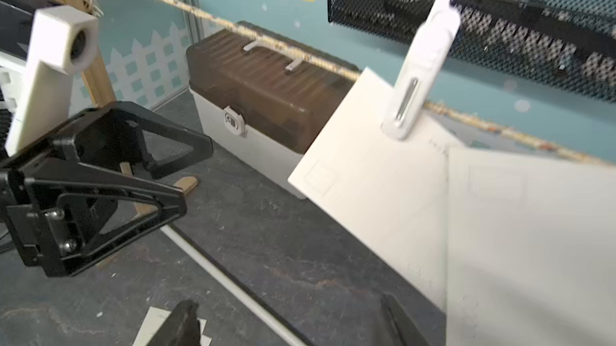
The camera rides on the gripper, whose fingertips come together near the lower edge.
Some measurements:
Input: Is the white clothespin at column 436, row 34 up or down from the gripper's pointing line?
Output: up
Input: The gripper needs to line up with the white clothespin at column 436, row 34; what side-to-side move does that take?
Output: right by 6.3 centimeters
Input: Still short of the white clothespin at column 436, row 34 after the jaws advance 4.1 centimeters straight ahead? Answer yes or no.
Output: yes
